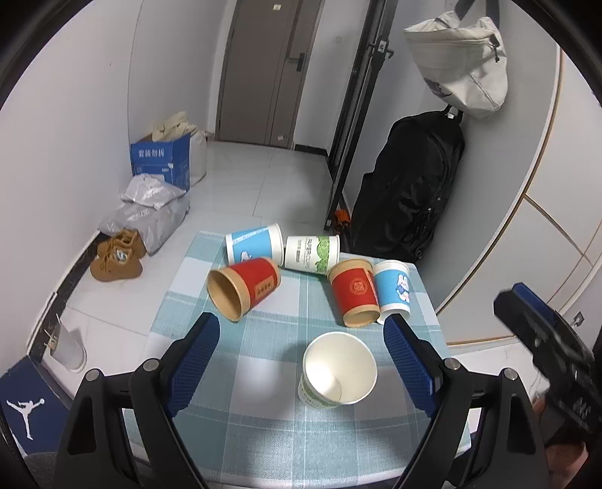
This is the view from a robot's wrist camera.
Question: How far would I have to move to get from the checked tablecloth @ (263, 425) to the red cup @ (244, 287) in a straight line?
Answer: Approximately 6 inches.

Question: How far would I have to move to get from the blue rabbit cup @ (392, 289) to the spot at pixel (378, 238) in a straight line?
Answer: Approximately 11 inches.

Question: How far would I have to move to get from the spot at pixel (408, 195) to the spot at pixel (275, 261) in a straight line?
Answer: Approximately 13 inches.

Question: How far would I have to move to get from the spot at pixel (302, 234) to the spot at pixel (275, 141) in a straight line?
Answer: Approximately 58 inches.

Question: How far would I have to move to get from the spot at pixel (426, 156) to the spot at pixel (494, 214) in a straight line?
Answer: Approximately 7 inches.

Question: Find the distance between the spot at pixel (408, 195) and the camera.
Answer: Approximately 18 inches.

